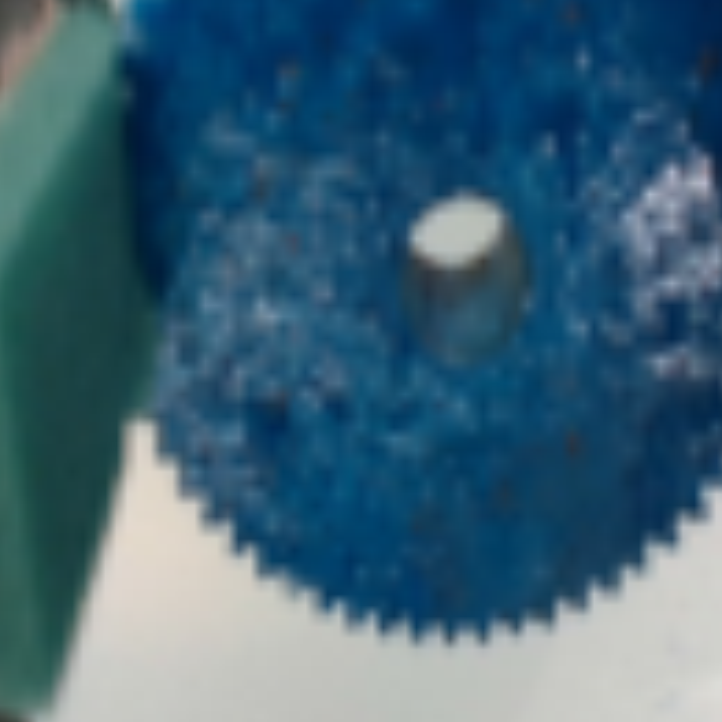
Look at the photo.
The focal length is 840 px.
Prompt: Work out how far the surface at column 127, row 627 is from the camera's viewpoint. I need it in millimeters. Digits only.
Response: 333

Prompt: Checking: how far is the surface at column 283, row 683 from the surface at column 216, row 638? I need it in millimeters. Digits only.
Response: 33

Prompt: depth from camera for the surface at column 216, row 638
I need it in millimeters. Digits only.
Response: 333

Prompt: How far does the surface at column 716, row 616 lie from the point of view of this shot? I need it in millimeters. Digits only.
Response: 333

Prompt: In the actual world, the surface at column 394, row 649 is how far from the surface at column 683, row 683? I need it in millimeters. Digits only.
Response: 126

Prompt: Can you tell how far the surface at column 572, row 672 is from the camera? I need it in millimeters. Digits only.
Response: 328

